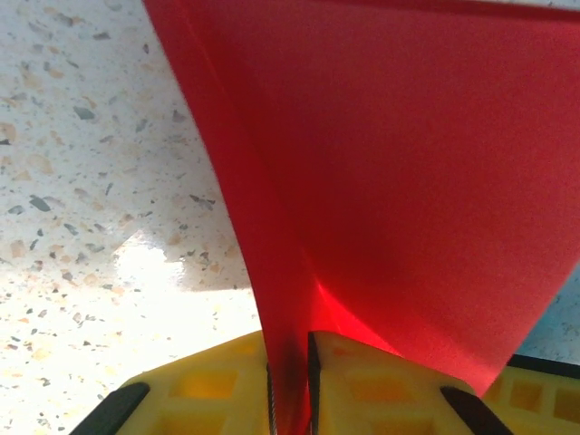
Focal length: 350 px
To aim the TCP right at the folded red paper plane @ (390, 181), is that up or down in the image? Reply in plain English.

Direction: up.

How far must the arm move sideways so the gripper is aligned with the folded red paper plane @ (390, 181)? Reply in plain English.

About 2.5 cm right, I think.

How far forward, along the gripper's axis, is the folded red paper plane @ (390, 181) from the tips of the jaws? Reply in plain English.

It's 2.1 cm.

